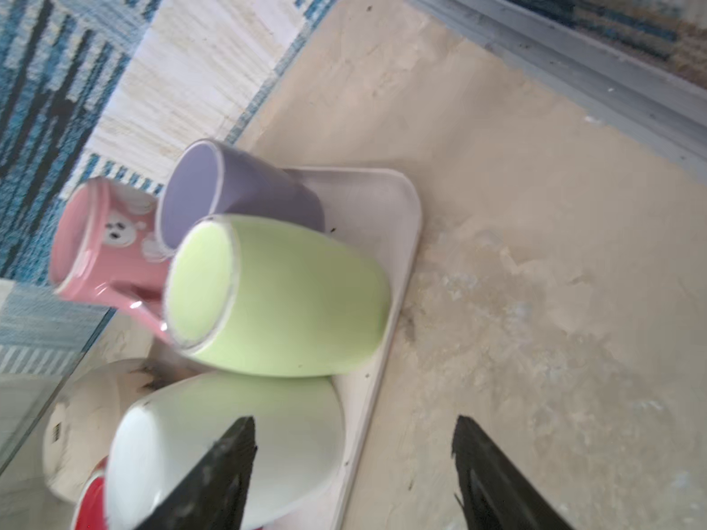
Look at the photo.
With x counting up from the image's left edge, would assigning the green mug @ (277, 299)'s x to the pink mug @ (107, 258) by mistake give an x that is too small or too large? too large
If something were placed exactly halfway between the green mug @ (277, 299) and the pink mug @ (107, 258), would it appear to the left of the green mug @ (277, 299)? yes
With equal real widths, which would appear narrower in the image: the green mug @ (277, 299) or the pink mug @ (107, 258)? the pink mug
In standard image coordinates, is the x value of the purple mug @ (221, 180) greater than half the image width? no
